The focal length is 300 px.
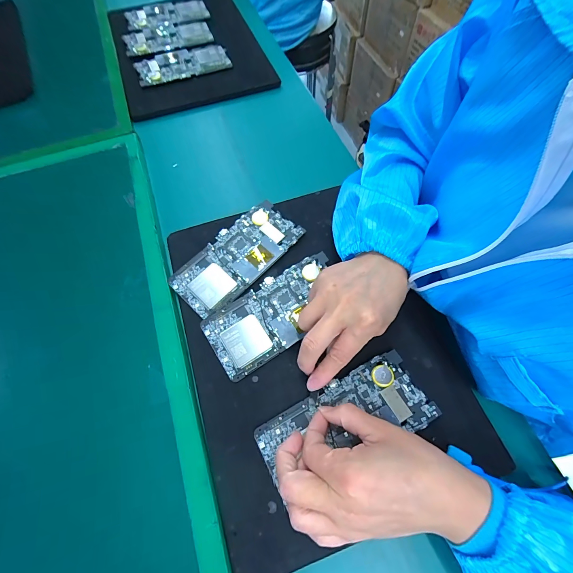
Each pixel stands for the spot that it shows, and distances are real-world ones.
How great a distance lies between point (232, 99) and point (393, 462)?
1.773 feet

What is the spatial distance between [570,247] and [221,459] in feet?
0.955

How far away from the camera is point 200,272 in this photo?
0.336 m

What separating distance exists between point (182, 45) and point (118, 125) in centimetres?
22.8

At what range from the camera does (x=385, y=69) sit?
3.559 ft

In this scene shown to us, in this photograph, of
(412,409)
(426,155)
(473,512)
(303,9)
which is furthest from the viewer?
(303,9)

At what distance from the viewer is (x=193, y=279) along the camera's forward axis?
0.332 meters

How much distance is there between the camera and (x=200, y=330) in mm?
308

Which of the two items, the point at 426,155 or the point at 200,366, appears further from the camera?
the point at 426,155

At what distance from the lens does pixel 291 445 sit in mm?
245

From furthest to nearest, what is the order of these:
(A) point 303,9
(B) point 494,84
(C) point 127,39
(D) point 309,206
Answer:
(A) point 303,9, (C) point 127,39, (D) point 309,206, (B) point 494,84

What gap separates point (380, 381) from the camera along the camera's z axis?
28.1 cm

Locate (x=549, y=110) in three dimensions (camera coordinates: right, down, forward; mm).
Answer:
(166, -111, 187)

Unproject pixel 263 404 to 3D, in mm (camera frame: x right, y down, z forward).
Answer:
(-22, 112, 282)

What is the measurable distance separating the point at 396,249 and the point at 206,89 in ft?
1.387

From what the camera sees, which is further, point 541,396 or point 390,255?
point 390,255

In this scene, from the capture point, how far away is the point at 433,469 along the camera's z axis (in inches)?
7.90

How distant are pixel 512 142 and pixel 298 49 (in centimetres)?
100.6

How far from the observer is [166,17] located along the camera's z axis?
0.572 meters

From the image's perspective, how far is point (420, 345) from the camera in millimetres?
301

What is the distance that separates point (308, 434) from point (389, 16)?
1.352 metres

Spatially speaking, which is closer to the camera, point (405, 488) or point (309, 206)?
point (405, 488)

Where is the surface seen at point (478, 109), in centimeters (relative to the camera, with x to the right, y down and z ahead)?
(14.9, -13.8, 23.0)
